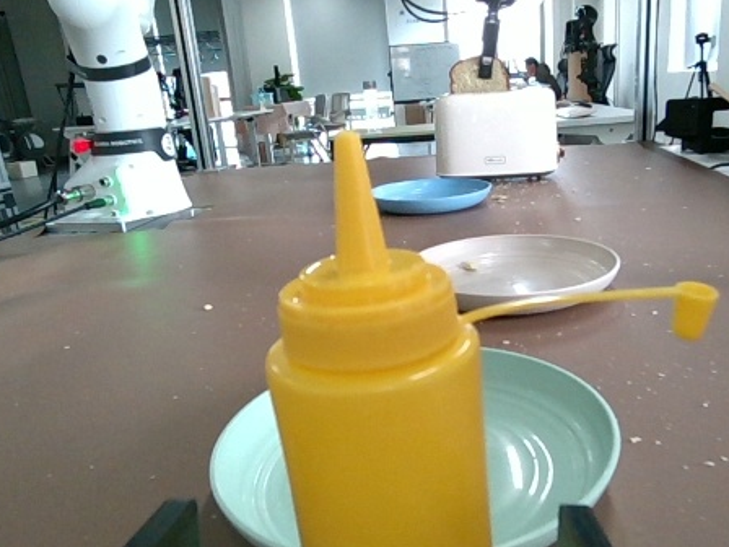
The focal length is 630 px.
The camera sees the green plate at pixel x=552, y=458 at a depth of 11.9 in.
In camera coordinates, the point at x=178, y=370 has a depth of 19.0 in.
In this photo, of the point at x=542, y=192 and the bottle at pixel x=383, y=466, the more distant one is the point at x=542, y=192.
